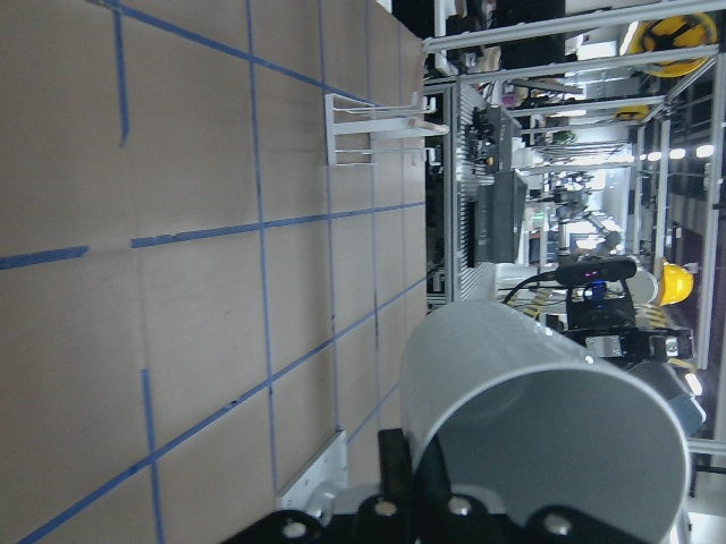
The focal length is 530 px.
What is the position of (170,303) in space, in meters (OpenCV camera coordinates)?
(-0.245, 0.036, 0.661)

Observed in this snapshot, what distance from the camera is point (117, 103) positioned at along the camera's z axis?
0.559 metres

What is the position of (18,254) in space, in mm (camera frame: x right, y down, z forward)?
(-301, -17, 454)

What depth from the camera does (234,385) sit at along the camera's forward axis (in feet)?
2.617

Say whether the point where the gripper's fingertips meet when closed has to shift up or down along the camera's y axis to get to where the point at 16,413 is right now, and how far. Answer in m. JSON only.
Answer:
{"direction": "down", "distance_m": 0.064}

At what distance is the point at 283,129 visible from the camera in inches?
34.69

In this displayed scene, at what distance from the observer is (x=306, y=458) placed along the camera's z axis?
98.6 cm

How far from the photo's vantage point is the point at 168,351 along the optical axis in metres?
0.662

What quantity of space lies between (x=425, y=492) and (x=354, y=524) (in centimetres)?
2.2

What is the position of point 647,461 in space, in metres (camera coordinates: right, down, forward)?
(0.082, 0.055, 0.154)

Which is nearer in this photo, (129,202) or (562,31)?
(129,202)

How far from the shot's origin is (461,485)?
18.4 cm

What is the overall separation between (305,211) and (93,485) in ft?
1.845

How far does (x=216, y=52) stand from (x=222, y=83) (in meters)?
0.040

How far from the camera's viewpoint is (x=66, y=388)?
0.511 m

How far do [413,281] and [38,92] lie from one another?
121.5cm

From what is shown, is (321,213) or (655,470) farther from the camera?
(321,213)

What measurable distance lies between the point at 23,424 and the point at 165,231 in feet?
0.851

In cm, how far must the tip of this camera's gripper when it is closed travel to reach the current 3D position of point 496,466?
5.5

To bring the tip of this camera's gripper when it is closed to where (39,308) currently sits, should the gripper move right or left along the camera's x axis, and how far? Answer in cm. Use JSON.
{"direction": "left", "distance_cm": 30.9}

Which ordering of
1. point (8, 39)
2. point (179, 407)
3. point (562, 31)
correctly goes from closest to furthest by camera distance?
1. point (8, 39)
2. point (179, 407)
3. point (562, 31)

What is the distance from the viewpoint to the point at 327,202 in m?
1.042

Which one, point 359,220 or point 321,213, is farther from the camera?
point 359,220

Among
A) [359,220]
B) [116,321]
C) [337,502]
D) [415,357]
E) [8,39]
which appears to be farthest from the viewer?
[359,220]

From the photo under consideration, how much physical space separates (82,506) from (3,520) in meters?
0.084

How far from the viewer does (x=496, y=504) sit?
0.174 m

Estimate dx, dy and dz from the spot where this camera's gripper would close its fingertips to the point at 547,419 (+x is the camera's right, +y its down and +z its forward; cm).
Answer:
(5.5, -0.3, 3.6)
